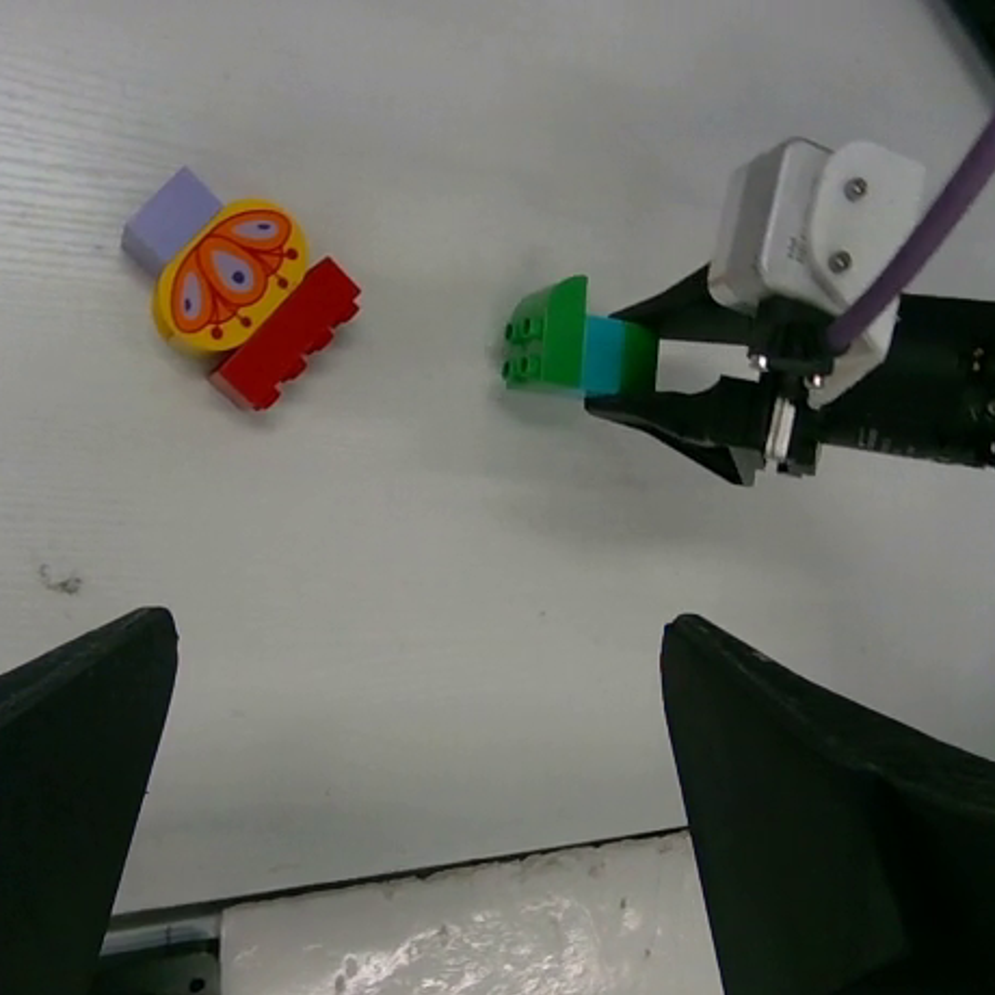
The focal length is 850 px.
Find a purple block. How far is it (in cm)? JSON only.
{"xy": [184, 204], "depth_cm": 30.0}
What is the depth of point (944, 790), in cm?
7.2
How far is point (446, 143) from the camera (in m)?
0.369
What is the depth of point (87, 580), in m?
0.328
